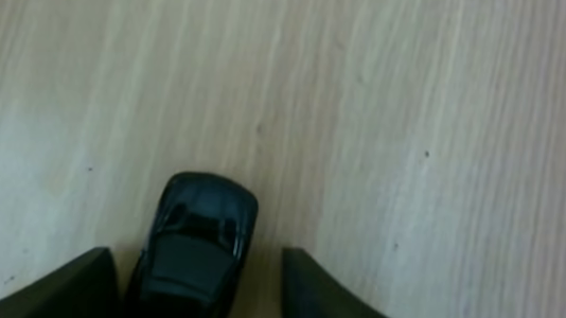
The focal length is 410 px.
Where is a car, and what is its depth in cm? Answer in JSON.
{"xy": [183, 282], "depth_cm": 10.3}
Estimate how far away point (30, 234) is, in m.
0.12
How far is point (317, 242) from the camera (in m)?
0.12
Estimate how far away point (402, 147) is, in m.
0.12
